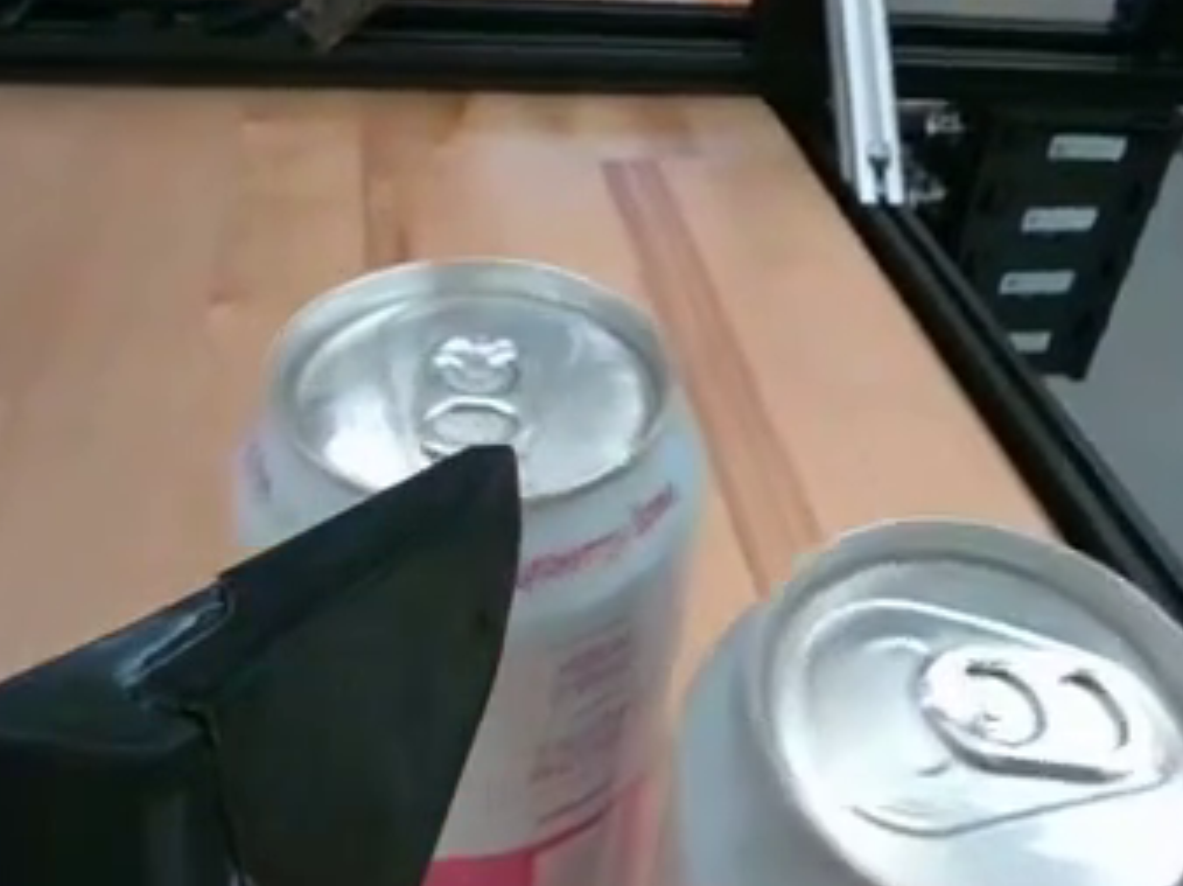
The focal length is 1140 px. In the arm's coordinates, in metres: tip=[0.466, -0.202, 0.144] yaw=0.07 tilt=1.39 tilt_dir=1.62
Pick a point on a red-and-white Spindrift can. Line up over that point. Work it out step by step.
Red-and-white Spindrift can: at (453, 355)
Spot straight below the gripper: (800, 668)
Gap right in the image: about -0.047 m
Gap up in the image: about 0.045 m
Image right, in the arm's axes = (cos(yaw), sin(yaw)) = (cos(0.07), sin(0.07)) = (0.998, 0.070)
Image up, in the arm's axes = (-sin(yaw), cos(yaw)) = (-0.070, 0.998)
Move = gap right * image right + gap up * image up = -0.047 * (0.998, 0.070) + 0.045 * (-0.070, 0.998) = (-0.050, 0.042) m
Target = tip + move = (0.466, -0.202) + (-0.050, 0.042) = (0.416, -0.160) m
Distance to move = sqrt((-0.050)^2 + 0.042^2) = 0.065 m
Lined up before moving (within 0.02 m)? 0.065 >= 0.02, so no
